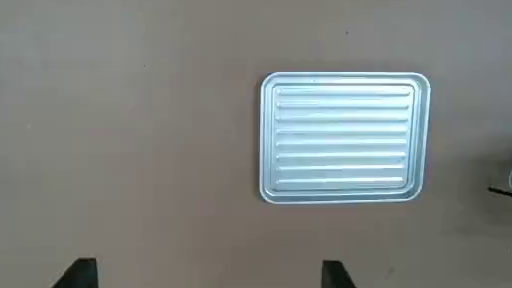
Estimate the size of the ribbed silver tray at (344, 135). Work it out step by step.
Real size ≈ 25.8 cm
Edges: (260, 138), (426, 138)
Apparent size = 426 − 260 = 166 px
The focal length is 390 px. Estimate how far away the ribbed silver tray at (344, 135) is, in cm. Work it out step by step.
Depth = focal length × real size / apparent size = 390 × 25.8 / 166 = 60.6 cm
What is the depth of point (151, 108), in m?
0.567
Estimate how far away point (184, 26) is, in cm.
55.0
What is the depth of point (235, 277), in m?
0.621
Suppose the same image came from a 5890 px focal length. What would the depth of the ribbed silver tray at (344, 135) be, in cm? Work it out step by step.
Depth = focal length × real size / apparent size = 5890 × 25.8 / 166 = 915.4 cm
